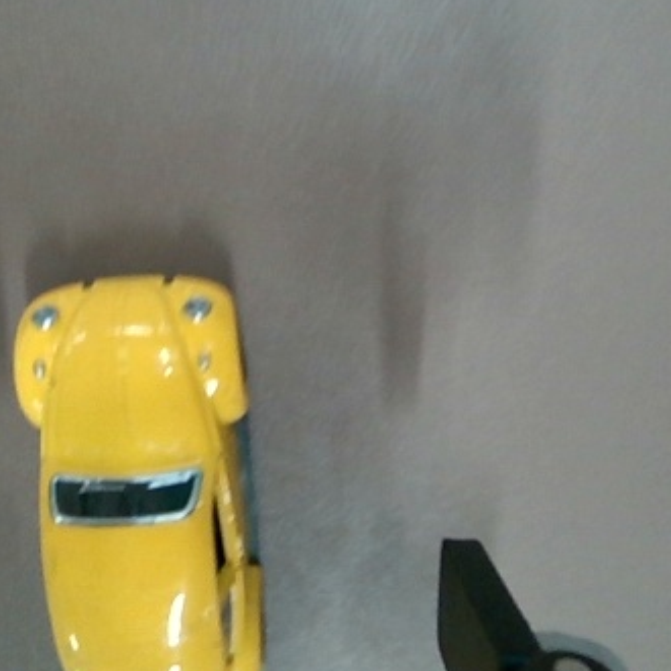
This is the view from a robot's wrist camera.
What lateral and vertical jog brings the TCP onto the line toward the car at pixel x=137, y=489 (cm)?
1.3 to the left, 2.3 up

